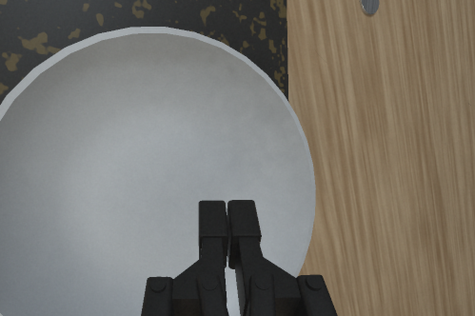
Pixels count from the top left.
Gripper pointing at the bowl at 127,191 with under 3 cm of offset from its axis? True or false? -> False
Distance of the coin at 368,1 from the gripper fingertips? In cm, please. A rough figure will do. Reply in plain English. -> Straight-line range from the fingertips to the coin at 368,1: 24 cm.
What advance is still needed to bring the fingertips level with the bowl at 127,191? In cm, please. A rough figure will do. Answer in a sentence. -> The gripper's remaining advance to be level with the bowl at 127,191 is 4 cm.
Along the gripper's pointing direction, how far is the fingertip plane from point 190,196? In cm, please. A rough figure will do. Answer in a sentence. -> To be level with point 190,196, the gripper must still advance 5 cm.
